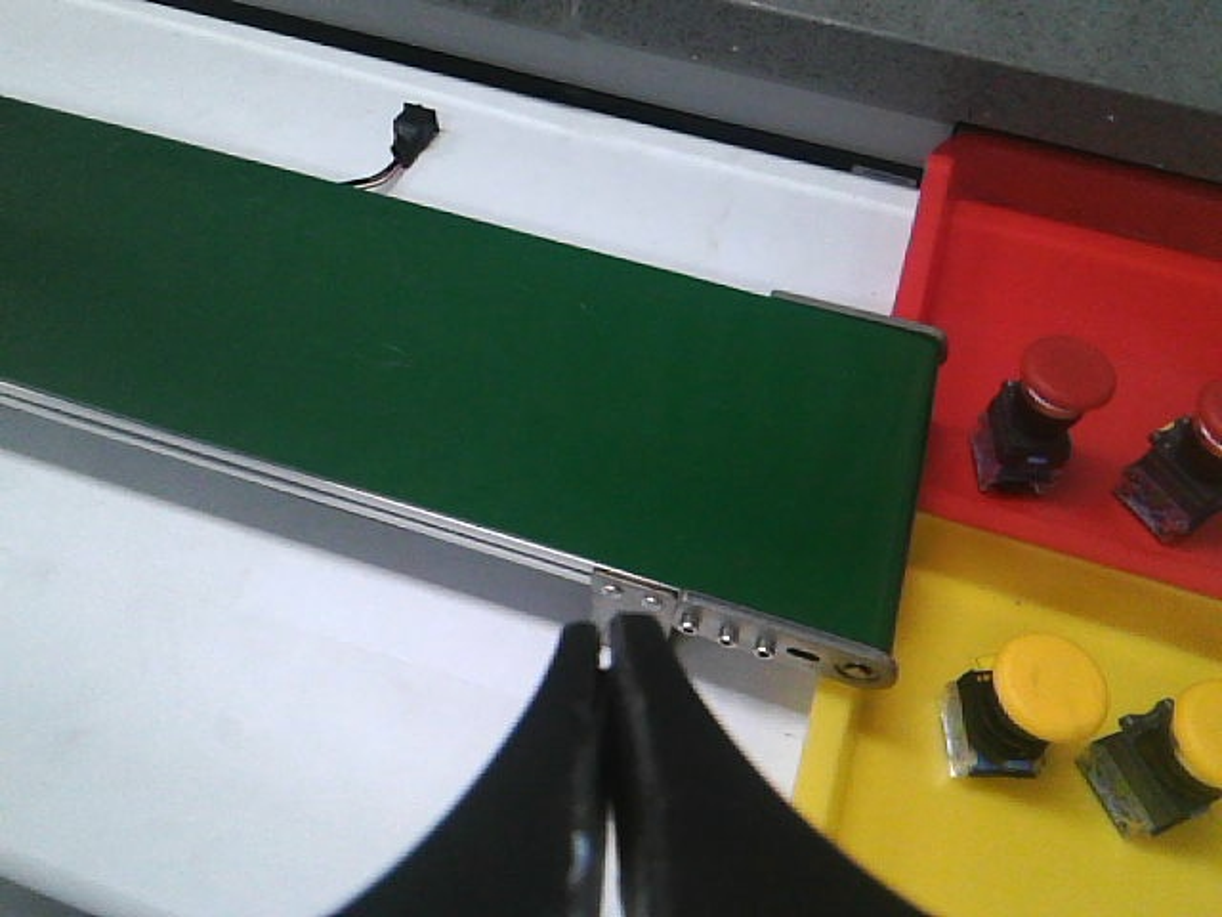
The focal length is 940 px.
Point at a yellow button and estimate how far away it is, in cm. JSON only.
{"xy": [1051, 686], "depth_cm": 31.5}
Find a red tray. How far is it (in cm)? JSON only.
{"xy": [1037, 239], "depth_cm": 52.8}
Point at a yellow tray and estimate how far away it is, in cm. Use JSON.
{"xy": [999, 849], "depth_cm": 35.4}
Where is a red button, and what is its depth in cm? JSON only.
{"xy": [1066, 373], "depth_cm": 38.2}
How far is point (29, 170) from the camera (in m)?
0.454
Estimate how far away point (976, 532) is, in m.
0.397
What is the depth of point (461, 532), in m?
0.353
